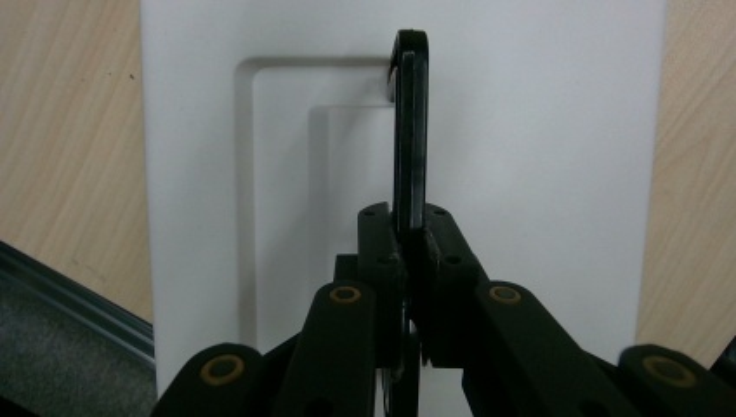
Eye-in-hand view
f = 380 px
Q1. Give me the longest visible dimension of the black carry handle. I need it in mm.
A1. Approx. 49 millimeters.

